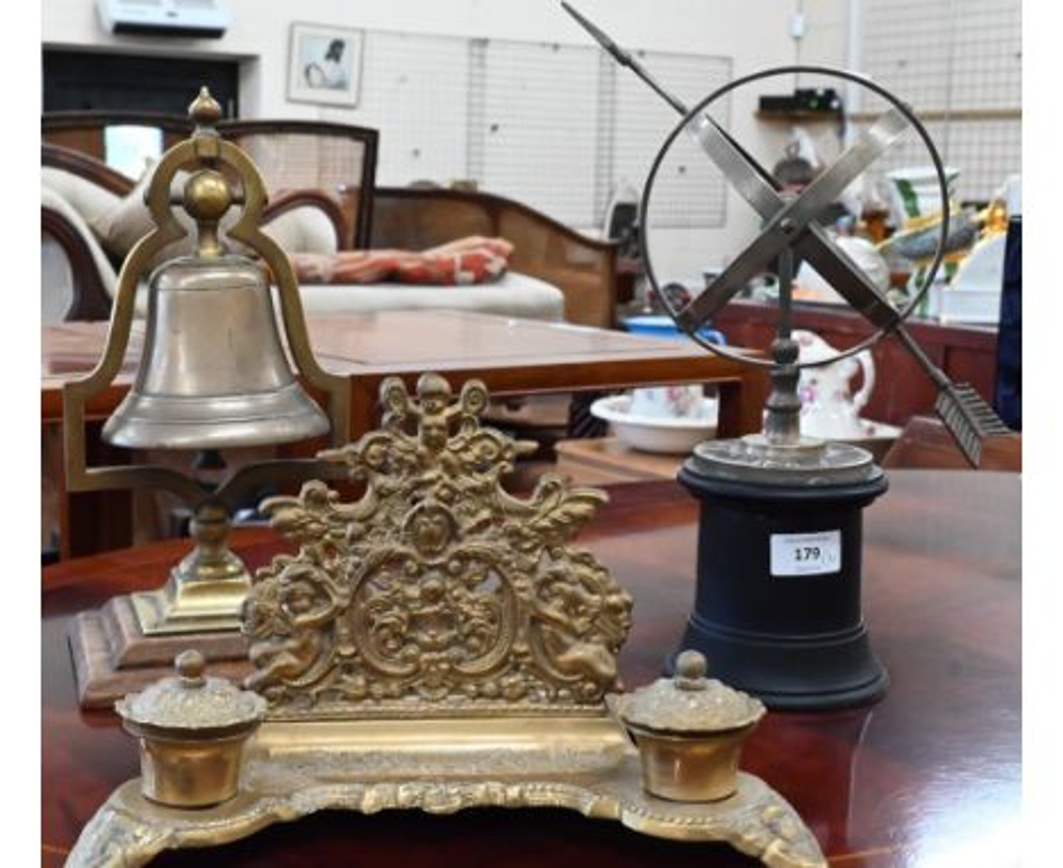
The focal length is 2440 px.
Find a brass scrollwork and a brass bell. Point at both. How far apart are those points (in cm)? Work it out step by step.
Brass scrollwork: at (432, 580), depth ≈ 114.0 cm
Brass bell: at (212, 357), depth ≈ 127.5 cm
Difference in the image plane ≈ 16.2 cm
Depth difference = 127.5 - 114.0 = 13.5 cm
Distance = sqrt(difference in the image plane^2 + depth difference^2) = sqrt(16.2^2 + 13.5^2) = 21.1 cm
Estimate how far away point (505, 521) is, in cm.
114.8
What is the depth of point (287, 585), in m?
1.132
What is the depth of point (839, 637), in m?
1.259
